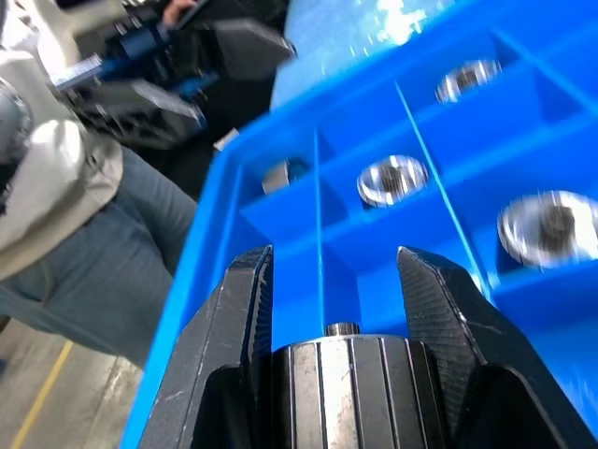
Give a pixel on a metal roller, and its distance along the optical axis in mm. (348, 393), 63 mm
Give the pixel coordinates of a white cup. No white cup in view, so I can't say.
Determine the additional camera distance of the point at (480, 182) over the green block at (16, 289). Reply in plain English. I'd need a view that shows the green block, and this one doesn't.
